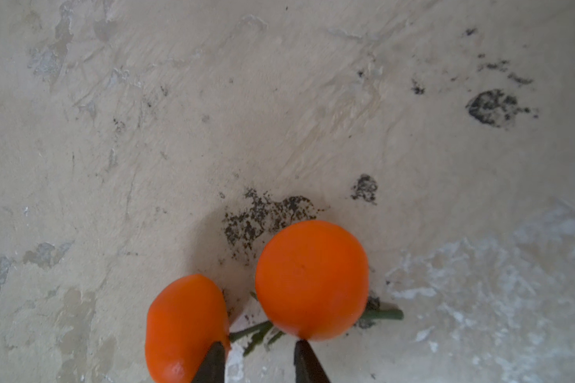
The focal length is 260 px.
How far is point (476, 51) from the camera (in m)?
0.113
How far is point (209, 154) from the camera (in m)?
0.143
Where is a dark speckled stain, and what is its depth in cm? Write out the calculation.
Position in the image: (269, 215)
Endpoints: (227, 240), (293, 195)
Size in pixels = sqrt((293 - 227)^2 + (240 - 195)^2) = 80 px
Physical size: about 4.0 cm
Depth = focal length * physical size / size in pixels = 260 * 4.0 / 80 = 13.0 cm
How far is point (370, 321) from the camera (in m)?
0.115
